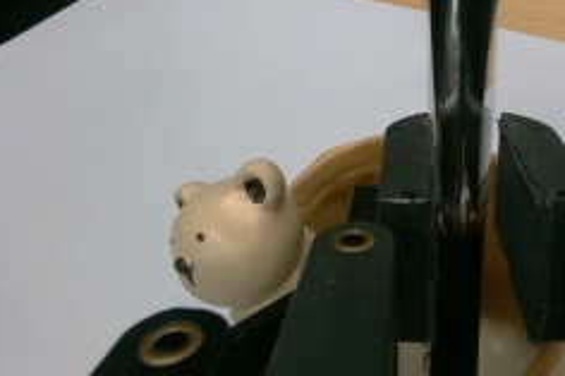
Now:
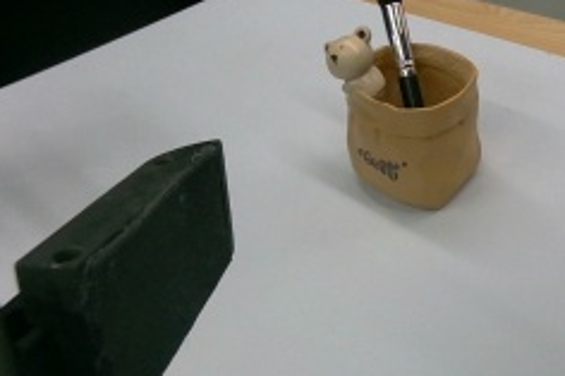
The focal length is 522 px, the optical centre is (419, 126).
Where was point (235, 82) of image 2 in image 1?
[99, 163]
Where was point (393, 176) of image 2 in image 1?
out of view
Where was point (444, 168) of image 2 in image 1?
out of view
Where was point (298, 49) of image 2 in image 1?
[204, 84]
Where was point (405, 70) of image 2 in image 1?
hidden
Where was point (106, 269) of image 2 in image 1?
on the gripper
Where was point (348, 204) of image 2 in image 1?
out of view
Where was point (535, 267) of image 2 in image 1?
out of view
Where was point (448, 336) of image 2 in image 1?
out of view
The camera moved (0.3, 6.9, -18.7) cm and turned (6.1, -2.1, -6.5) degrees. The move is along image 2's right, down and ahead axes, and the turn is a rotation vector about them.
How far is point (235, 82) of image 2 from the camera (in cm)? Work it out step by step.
Same point in image 1: (99, 163)
Lens distortion: small
Without the rotation = (99, 163) rotated by (-6.1, 2.1, 6.5) degrees = (117, 183)
Parallax in x = 117 − 235 = -118 px
Pixels from centre = 117 − 419 = -302 px
Depth = (focal length × move right − pixels from centre × move ahead) / parallax = (522 × 0.3 − (-302) × (-18.7)) / (-118) = (156.6 − 5647.4) / (-118) = -5490.8 / (-118) = 46.5 cm
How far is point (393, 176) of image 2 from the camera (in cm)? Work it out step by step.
Same point in image 1: out of view, so can't triangulate
Depth ≈ 30.3 cm
